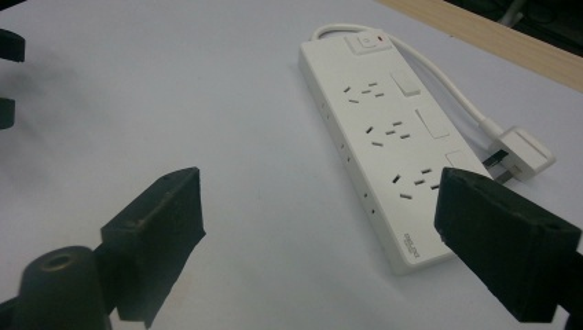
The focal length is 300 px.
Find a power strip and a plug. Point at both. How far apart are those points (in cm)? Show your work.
Power strip: at (385, 138), depth ≈ 22.3 cm
Plug: at (524, 151), depth ≈ 20.7 cm
Gap across the image ≈ 9.3 cm
Depth gap = 22.3 - 20.7 = 1.6 cm
Straight-line distance = √(gap across the image² + depth gap²) = √(9.3² + 1.6²) = 9.4 cm
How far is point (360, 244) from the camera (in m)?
0.206
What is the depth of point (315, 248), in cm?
20.5
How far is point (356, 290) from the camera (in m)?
0.190
